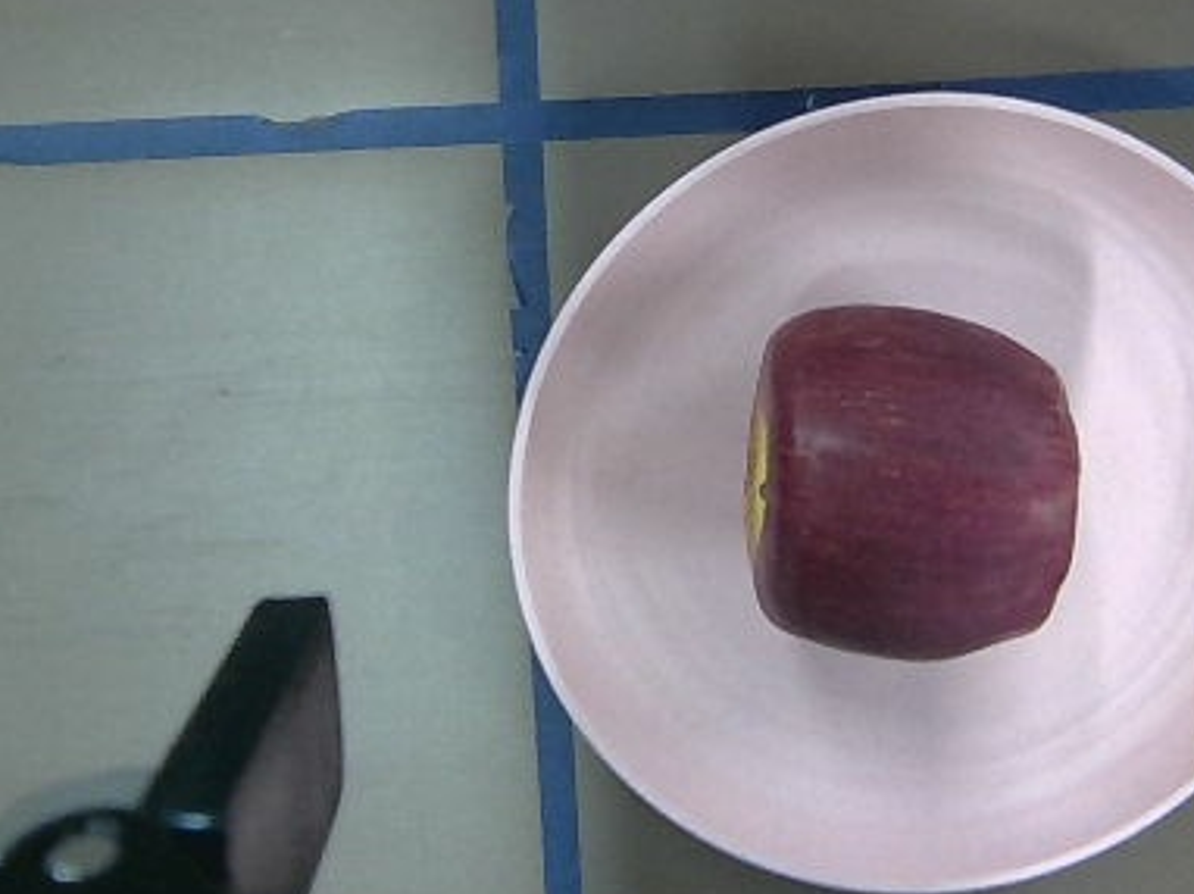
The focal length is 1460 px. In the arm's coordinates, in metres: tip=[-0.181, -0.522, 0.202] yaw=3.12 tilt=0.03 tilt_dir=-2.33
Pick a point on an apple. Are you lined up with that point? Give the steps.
Apple: at (914, 439)
Where the gripper would land: (714, 290)
Gap right in the picture ~ 0.036 m
Gap up in the picture ~ -0.018 m
Picture right, in the arm's axes = (cos(yaw), sin(yaw)) = (cos(3.12), sin(3.12)) = (-1.000, 0.022)
Picture up, in the arm's axes = (-sin(yaw), cos(yaw)) = (-0.022, -1.000)
Move = gap right * picture right + gap up * picture up = 0.036 * (-1.000, 0.022) + (-0.018) * (-0.022, -1.000) = (-0.036, 0.019) m
New position = tip + move = (-0.181, -0.522) + (-0.036, 0.019) = (-0.217, -0.503) m
Length of the move = sqrt((-0.036)**2 + 0.019**2) = 0.041 m
Lined up (within 0.02 m)? 0.041 >= 0.02, so no
